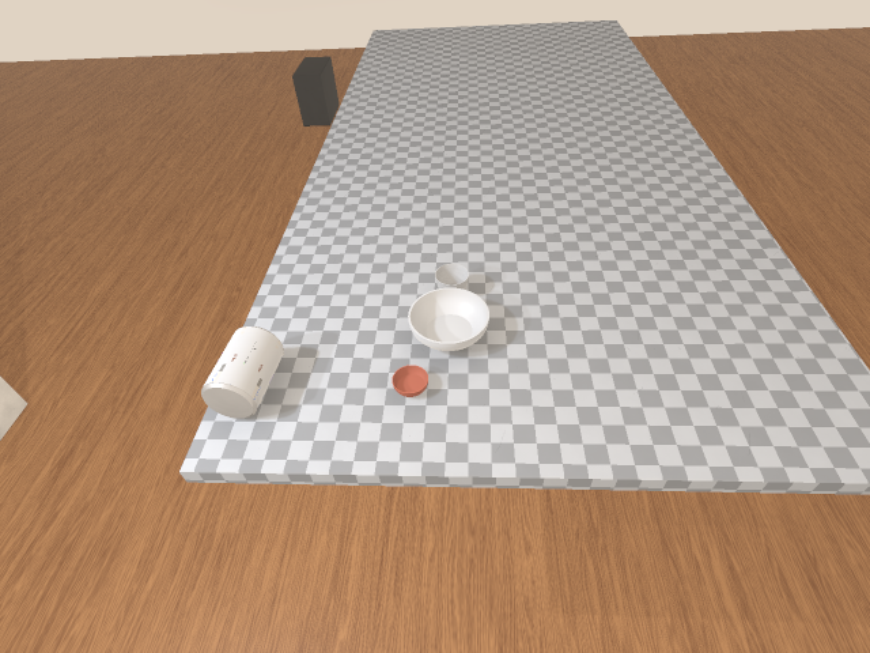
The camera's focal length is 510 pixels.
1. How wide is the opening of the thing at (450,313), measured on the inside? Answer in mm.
115
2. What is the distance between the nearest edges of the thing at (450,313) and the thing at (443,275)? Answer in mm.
7
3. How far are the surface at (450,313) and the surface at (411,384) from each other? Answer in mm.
150
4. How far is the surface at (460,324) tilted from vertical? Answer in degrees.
89
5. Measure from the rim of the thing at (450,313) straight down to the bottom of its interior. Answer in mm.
34
